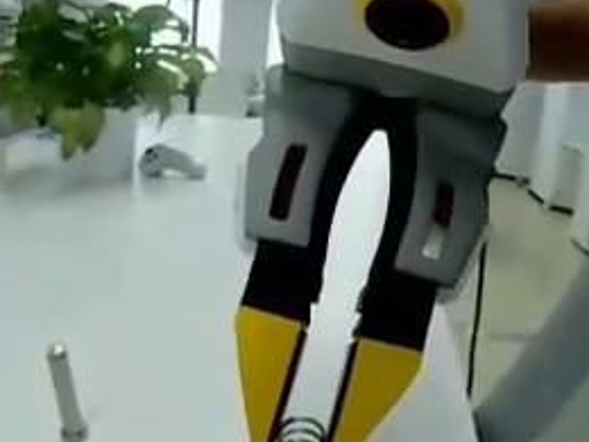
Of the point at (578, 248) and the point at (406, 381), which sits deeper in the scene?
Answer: The point at (578, 248).
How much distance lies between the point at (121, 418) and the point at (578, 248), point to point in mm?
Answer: Approx. 3901 mm.
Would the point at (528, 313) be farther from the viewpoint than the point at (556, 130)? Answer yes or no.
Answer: No.
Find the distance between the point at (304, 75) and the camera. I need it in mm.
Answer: Approx. 158 mm.
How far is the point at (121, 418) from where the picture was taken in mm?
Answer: Approx. 246 mm.
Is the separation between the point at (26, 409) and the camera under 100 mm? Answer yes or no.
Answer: No.
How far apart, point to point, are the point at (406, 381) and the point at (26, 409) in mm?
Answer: Approx. 230 mm.
